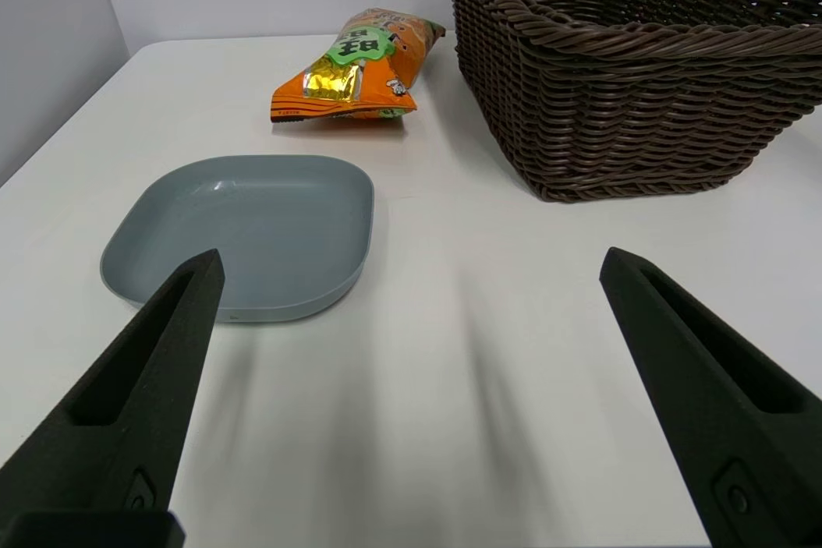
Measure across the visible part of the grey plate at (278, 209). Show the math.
Real size ≈ 14.0 cm
Edges: (111, 238), (369, 238)
Size in pixels = 369 - 111 = 258 px
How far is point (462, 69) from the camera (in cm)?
47.7
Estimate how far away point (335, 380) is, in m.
0.221
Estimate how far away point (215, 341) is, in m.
0.240
